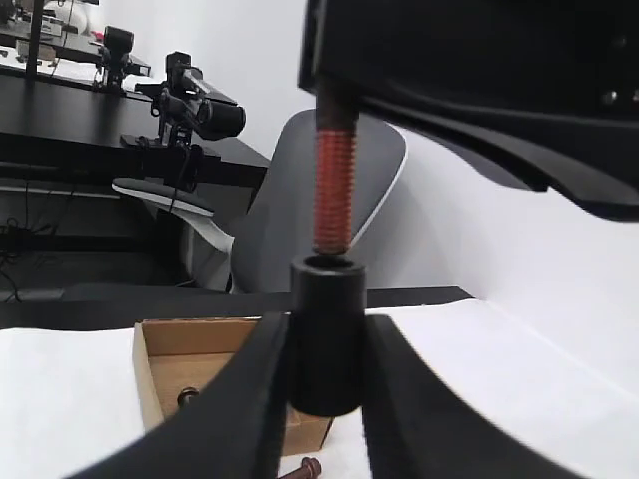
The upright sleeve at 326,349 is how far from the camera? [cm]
11.1 centimeters

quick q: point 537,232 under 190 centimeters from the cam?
yes

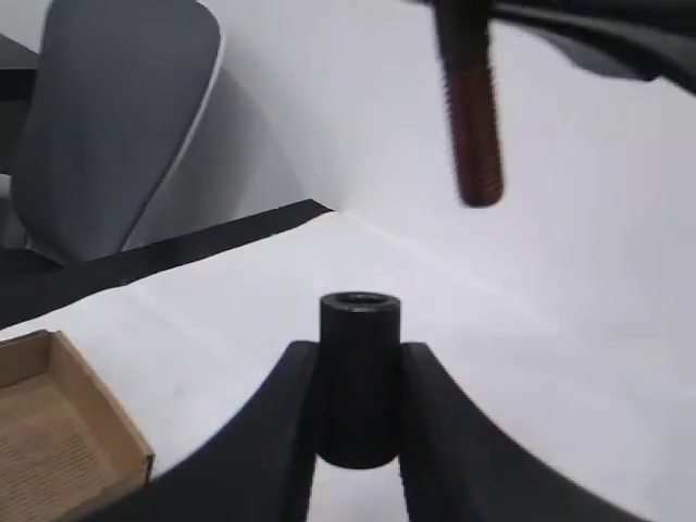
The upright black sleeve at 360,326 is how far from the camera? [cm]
10.5 centimeters

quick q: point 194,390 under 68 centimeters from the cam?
yes

